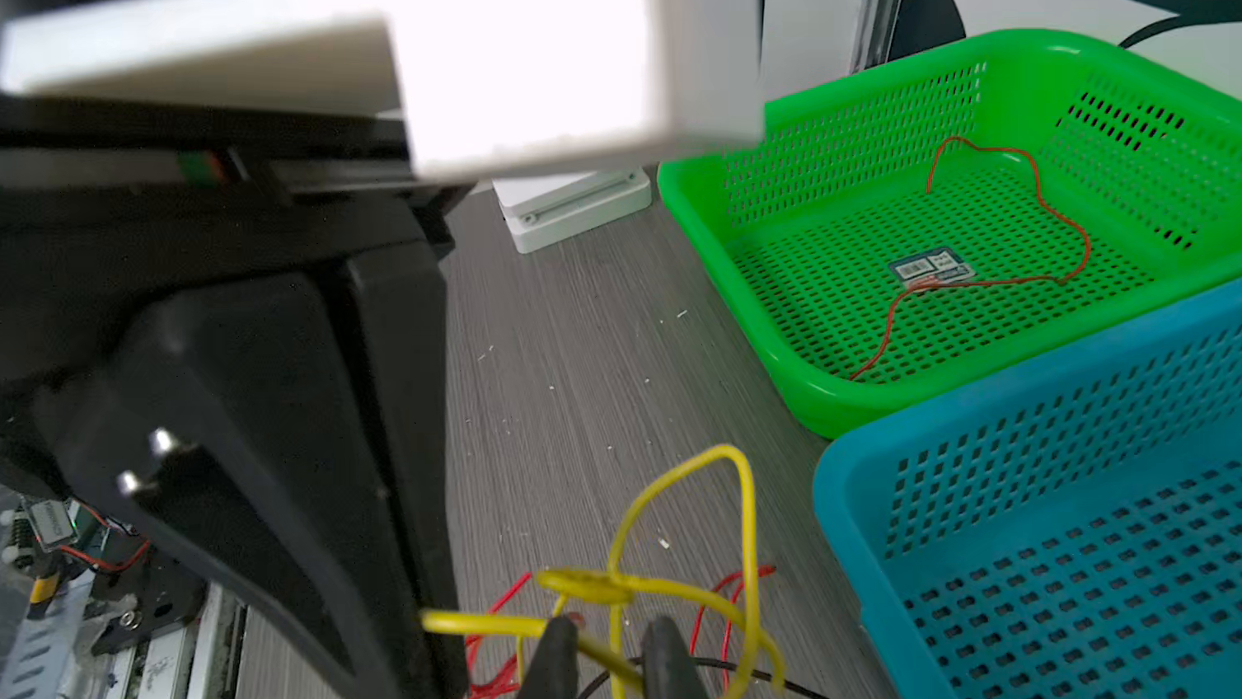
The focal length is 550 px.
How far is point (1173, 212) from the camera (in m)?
0.399
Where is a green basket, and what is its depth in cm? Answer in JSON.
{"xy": [1202, 191], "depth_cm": 38.3}
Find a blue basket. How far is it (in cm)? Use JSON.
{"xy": [1136, 538], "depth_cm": 29.5}
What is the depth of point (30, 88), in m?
0.062
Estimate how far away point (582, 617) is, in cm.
31.3
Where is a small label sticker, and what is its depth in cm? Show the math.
Location: (932, 267)
Opposite edges: (893, 272), (966, 261)
Size in the image = sqrt((966 - 893)^2 + (272 - 261)^2) = 74 px
Actual size: about 5.6 cm
Distance = focal length * actual size / size in the image = 550 * 5.6 / 74 = 41.6 cm
